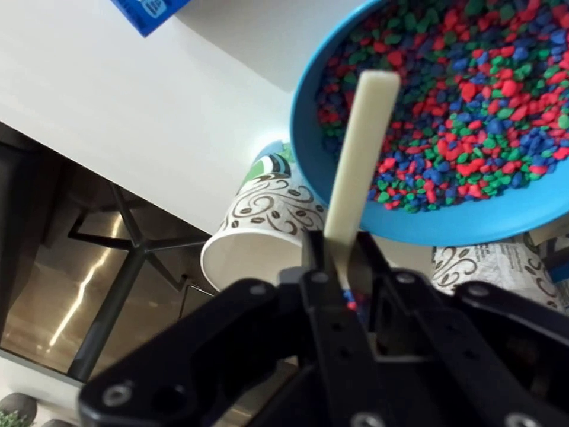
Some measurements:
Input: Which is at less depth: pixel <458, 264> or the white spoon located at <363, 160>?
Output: The white spoon located at <363, 160>
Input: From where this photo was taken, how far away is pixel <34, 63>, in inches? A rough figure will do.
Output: Around 13 inches
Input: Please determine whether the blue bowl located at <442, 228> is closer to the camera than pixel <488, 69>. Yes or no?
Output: No
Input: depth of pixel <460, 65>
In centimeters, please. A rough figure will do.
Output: Around 24 centimeters
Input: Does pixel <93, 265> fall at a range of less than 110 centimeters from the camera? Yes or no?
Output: No
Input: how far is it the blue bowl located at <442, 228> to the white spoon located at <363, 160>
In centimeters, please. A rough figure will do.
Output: Around 19 centimeters
